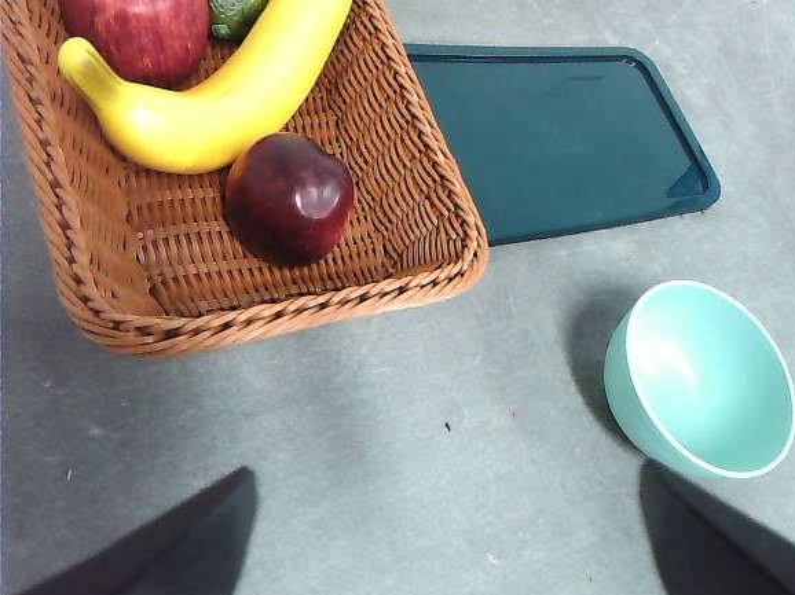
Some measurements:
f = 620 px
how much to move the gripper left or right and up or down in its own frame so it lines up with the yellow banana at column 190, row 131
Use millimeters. left by 125 millimeters; up by 55 millimeters
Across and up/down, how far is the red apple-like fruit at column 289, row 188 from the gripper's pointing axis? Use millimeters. left by 76 millimeters; up by 31 millimeters
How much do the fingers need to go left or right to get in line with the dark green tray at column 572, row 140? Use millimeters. right by 93 millimeters
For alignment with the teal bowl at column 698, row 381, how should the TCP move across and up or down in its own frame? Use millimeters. right by 170 millimeters; down by 114 millimeters
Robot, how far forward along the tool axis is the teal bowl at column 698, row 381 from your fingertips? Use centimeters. roughly 28.9 centimeters
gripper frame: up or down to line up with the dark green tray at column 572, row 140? up
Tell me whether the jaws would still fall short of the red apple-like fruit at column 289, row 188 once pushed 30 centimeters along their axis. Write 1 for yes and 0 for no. 0
